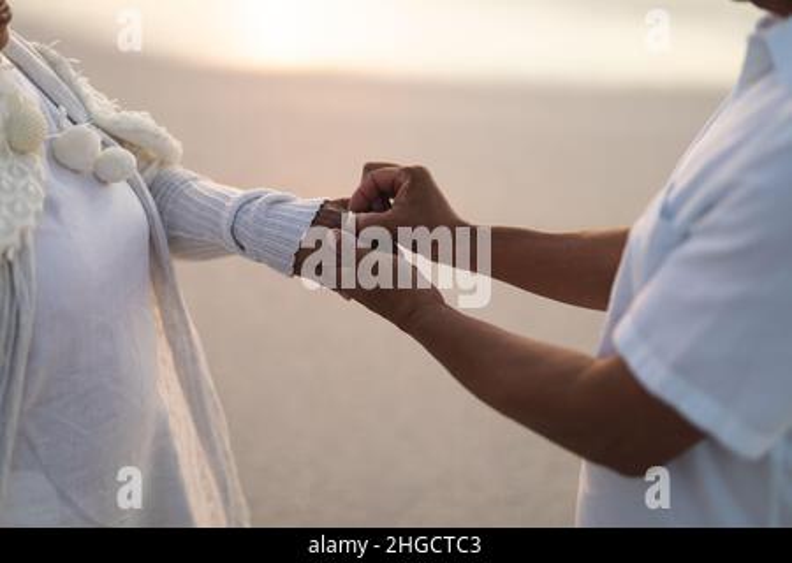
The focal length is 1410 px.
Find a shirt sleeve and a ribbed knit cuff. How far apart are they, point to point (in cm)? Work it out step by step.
Shirt sleeve: pixel (231, 219), depth ~ 202.6 cm
Ribbed knit cuff: pixel (271, 227), depth ~ 202.7 cm
Gap in the image plane ~ 6.0 cm
Depth gap = 202.7 - 202.6 = 0.1 cm
Straight-line distance = sqrt(gap in the image plane**2 + depth gap**2) = sqrt(6.0**2 + 0.1**2) = 6.0 cm
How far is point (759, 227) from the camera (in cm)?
154.1
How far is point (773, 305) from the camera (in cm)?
155.9
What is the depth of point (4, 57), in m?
1.90
